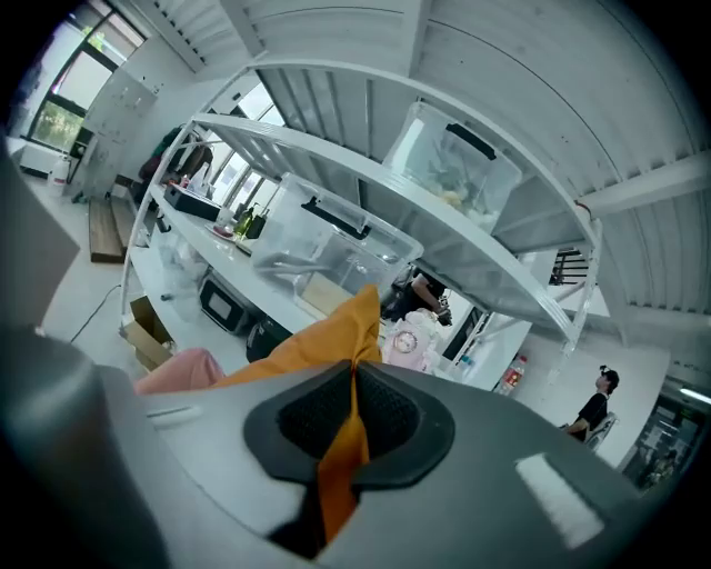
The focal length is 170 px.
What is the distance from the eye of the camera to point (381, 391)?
0.262 ft

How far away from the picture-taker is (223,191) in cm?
348.3

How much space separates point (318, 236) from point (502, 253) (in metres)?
0.478

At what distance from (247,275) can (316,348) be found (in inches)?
15.52

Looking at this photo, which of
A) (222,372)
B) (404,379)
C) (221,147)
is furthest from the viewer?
(221,147)

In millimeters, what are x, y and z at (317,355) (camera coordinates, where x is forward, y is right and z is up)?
(121, -29, -59)

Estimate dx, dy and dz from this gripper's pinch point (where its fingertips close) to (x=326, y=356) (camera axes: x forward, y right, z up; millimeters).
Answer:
(13, -15, -6)

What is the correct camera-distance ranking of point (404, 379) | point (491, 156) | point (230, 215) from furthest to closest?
1. point (230, 215)
2. point (491, 156)
3. point (404, 379)

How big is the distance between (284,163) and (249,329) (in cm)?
83.1

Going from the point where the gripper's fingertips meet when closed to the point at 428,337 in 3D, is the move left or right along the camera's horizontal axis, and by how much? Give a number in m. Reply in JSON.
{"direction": "right", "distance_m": 0.196}

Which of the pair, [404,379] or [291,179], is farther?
[291,179]

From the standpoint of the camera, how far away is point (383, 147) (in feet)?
2.657

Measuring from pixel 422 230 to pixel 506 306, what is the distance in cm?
60.1

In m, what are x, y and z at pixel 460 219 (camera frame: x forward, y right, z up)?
(0.362, 0.259, 0.144)

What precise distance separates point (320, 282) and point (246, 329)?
557mm

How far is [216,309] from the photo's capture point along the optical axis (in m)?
0.637

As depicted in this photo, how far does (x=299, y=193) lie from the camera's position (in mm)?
397

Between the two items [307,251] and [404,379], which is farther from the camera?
[307,251]

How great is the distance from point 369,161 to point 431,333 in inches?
18.62

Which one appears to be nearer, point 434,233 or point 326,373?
point 326,373

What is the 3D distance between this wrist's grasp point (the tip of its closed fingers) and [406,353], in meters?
0.345

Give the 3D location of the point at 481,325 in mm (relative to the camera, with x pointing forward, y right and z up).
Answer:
(918, 817, -304)

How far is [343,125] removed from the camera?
77.9 cm

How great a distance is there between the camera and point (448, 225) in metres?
0.366

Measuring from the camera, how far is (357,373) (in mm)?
102

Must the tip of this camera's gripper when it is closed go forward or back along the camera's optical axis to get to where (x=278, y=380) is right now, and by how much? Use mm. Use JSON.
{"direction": "back", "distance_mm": 30}

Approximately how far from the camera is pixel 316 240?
1.337ft
